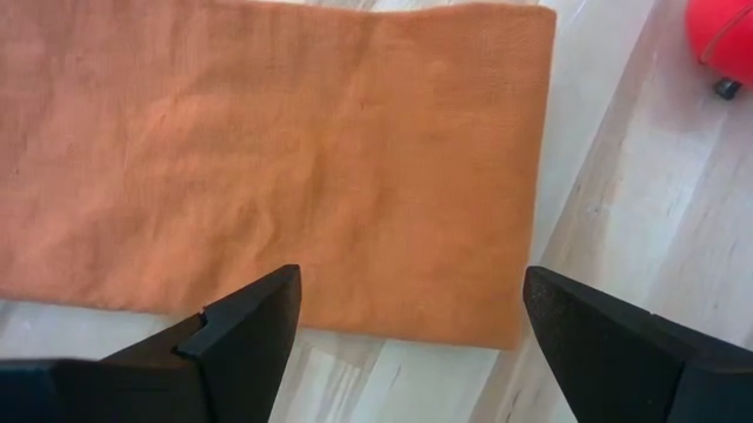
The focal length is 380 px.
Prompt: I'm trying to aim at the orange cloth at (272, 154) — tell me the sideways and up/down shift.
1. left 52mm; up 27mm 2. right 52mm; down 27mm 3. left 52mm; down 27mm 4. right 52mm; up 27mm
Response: 1

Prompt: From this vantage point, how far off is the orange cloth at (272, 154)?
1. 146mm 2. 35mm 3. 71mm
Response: 1

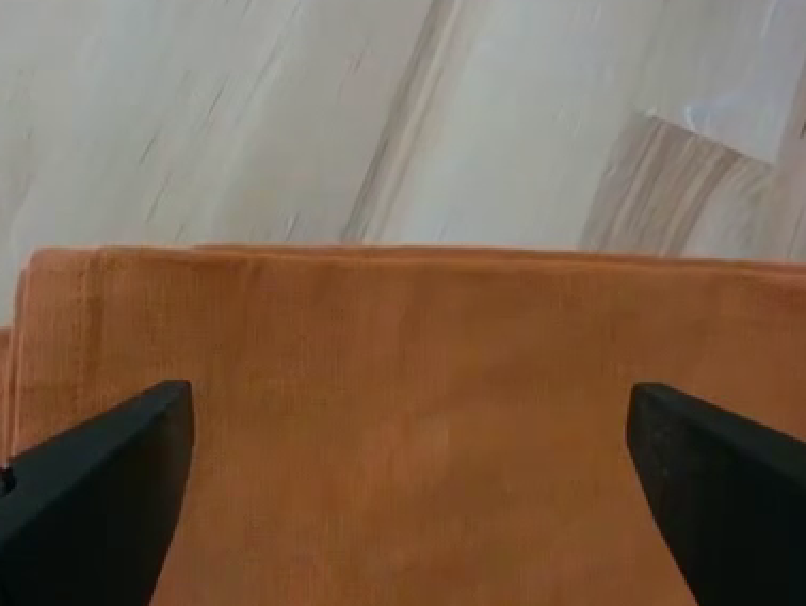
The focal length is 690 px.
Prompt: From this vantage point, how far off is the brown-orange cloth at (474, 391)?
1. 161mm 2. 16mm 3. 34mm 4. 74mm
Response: 1

